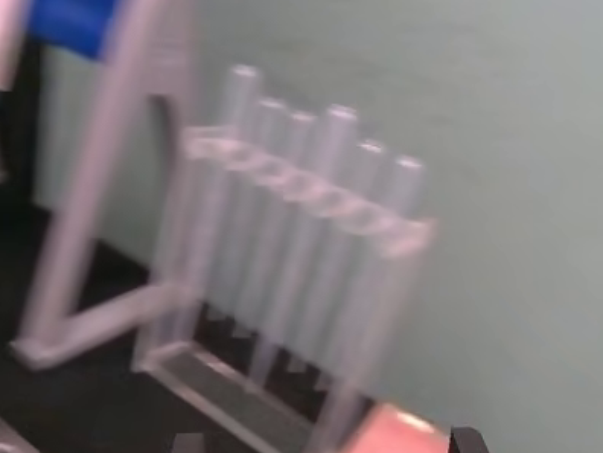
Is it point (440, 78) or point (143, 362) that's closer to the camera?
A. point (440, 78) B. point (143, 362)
B

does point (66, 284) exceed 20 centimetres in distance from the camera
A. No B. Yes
B

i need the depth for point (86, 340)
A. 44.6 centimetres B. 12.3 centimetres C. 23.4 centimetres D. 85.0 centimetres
A

